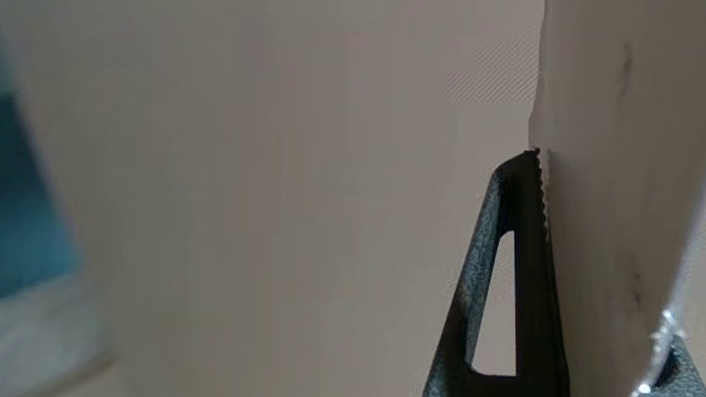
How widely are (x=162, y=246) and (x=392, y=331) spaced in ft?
1.097

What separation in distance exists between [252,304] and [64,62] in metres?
0.289

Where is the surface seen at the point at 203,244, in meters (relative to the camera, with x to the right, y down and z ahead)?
(-0.112, 0.036, 0.546)

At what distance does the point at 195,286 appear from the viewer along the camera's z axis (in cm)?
61.0

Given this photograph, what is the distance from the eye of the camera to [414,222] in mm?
303

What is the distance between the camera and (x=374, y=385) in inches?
16.09

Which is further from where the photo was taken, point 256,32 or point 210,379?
point 210,379

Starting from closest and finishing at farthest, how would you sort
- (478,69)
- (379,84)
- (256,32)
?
(478,69)
(379,84)
(256,32)

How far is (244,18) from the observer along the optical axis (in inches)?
13.80

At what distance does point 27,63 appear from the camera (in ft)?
2.425

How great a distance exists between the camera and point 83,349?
1.205 m

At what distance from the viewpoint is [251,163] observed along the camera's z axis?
0.414 meters

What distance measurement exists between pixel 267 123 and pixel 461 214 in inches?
5.70

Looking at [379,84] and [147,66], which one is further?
[147,66]

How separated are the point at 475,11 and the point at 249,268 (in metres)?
0.308

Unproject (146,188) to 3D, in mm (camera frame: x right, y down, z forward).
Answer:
(-169, -8, 602)

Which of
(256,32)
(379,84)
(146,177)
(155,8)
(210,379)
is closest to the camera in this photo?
(379,84)

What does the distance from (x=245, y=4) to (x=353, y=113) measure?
8.5cm

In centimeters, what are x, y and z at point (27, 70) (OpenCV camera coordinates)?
(-32.1, -12.8, 74.5)

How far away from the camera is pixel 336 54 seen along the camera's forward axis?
29.9cm

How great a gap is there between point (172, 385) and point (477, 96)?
73.1 centimetres

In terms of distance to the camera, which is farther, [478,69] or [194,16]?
[194,16]

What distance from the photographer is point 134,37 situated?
478 mm
